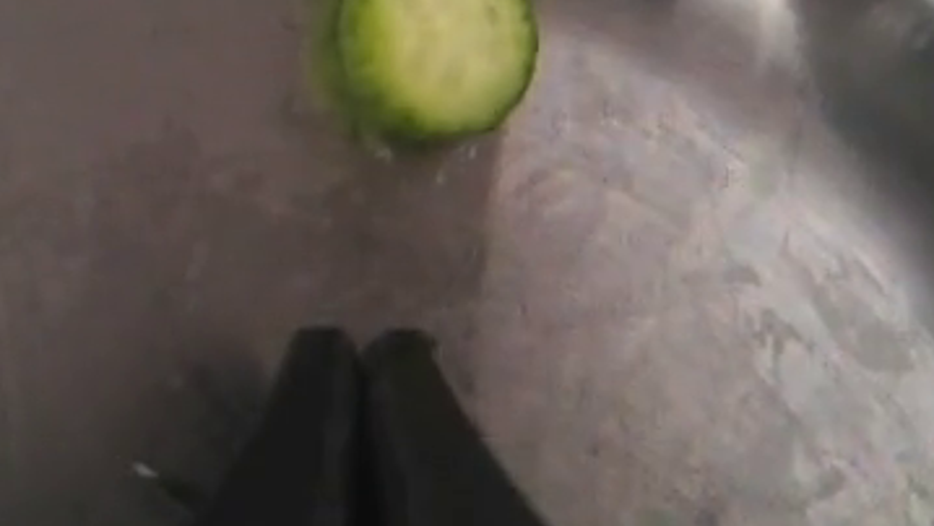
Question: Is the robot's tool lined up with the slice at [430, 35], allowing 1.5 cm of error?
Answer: No.

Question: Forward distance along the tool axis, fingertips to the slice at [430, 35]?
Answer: To be level with the slice at [430, 35], the gripper must still advance 0.034 m.

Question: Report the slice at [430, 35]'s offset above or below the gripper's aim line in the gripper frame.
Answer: The TCP, moving up or down in the end effector's frame to center on the slice at [430, 35], needs to go 0.028 m up.

